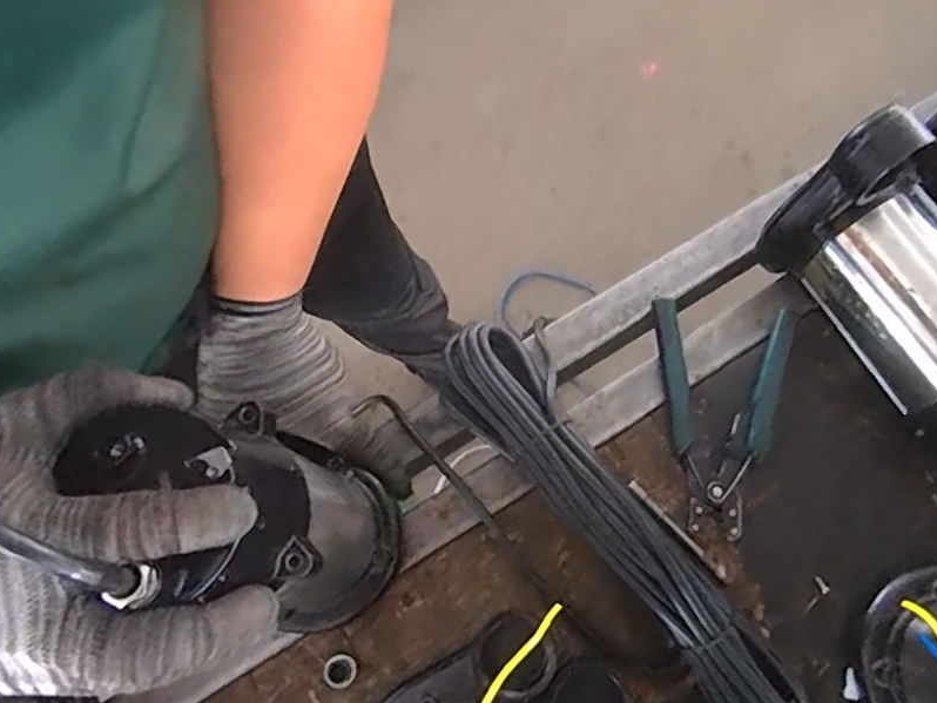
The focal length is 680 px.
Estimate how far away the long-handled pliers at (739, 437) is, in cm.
52.1
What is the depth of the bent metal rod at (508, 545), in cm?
49.1
